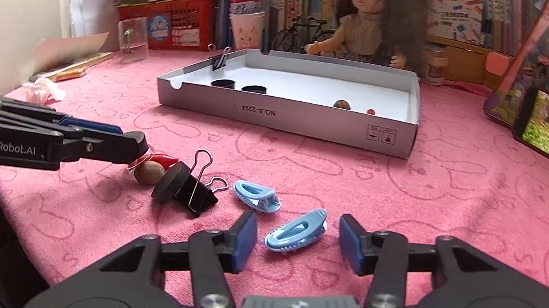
Dragging the mouse pointer from the light blue hair clip seen at (303, 231) to the binder clip seen at (179, 185) in this image, which way would it move, left or right?
Answer: left
When the binder clip seen at (179, 185) and the light blue hair clip seen at (303, 231) are slid together sideways, which edge of the light blue hair clip seen at (303, 231) makes contact, right or left?
Answer: left
